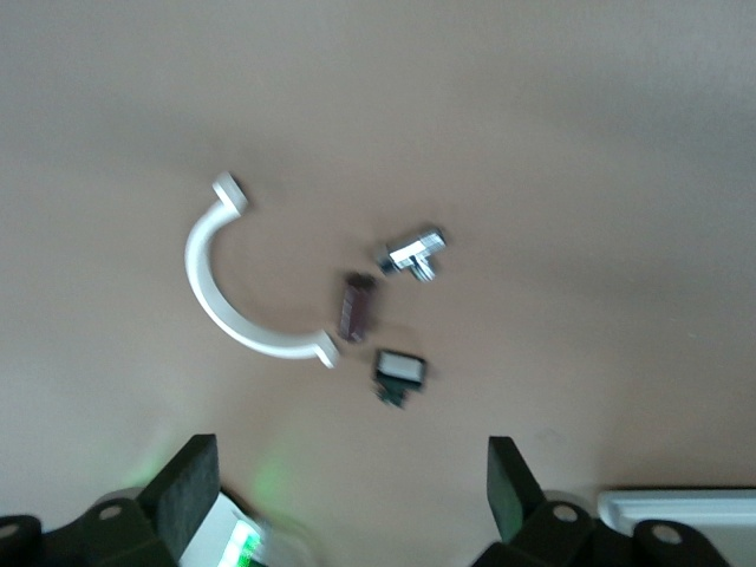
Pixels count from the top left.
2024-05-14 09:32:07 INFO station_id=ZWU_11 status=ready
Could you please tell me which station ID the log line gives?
ZWU_11
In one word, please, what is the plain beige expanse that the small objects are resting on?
Surface
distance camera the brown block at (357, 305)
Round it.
The distance from the camera to the brown block at (357, 305) is 16 inches.
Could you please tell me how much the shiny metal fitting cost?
I'm sorry, but the price can't be told from a photo.
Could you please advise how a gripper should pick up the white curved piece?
Grip gently across its thin arc.
